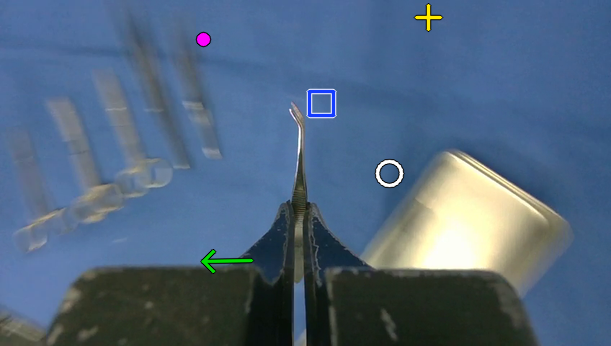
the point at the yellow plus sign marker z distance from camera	236 mm.
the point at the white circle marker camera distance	245 mm.
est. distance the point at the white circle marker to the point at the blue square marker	79 mm.
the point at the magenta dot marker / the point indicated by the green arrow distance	207 mm.
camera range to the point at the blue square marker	258 mm.
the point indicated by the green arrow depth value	291 mm.
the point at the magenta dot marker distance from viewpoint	289 mm.
